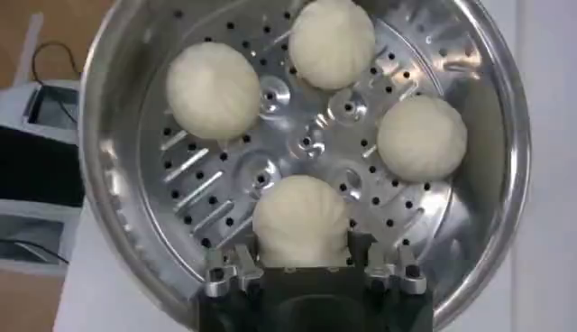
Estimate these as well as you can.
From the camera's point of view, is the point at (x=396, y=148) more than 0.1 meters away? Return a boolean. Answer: true
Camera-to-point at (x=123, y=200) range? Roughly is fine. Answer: 0.19 meters
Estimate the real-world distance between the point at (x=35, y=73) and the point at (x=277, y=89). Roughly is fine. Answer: 1.30 meters
